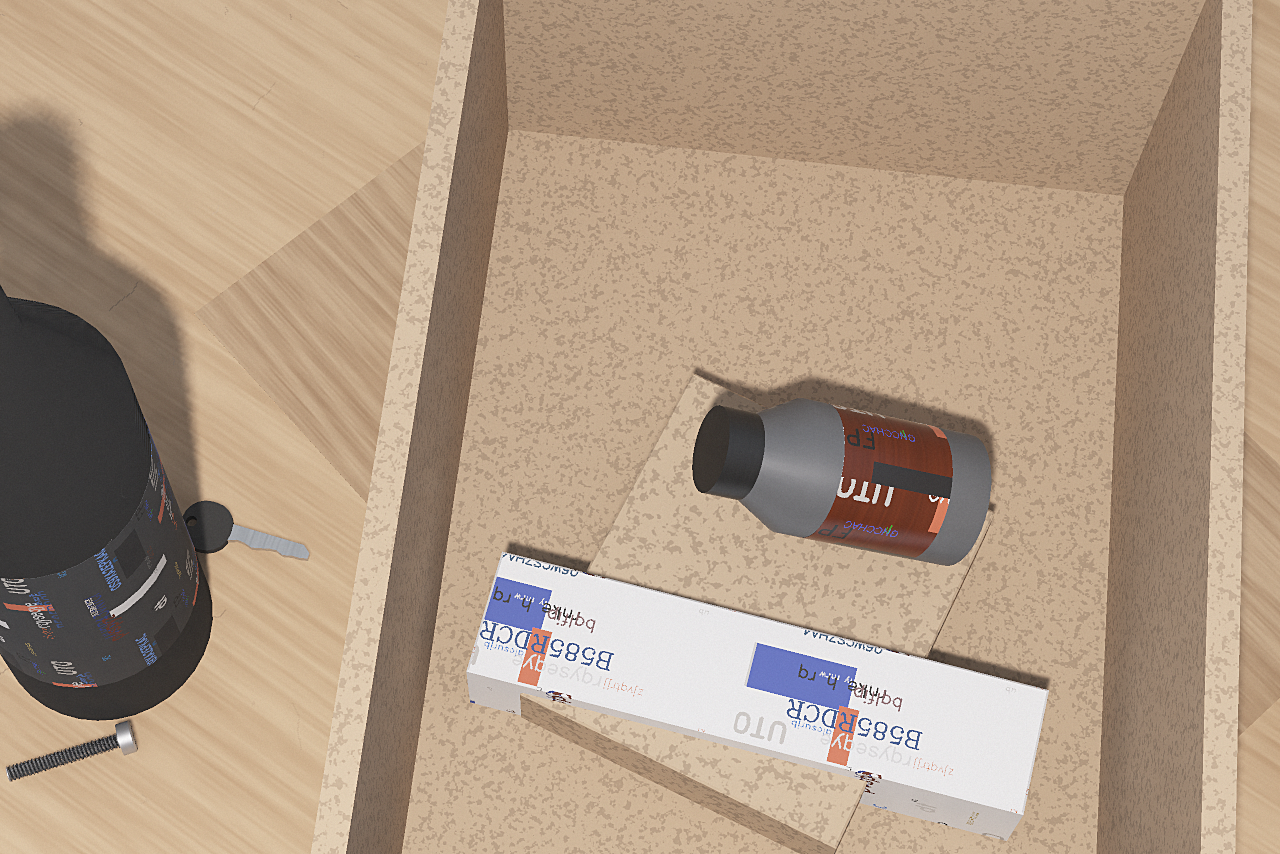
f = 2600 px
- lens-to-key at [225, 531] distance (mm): 945
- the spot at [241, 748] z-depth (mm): 917
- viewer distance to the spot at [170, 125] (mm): 1013
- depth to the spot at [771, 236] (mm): 997
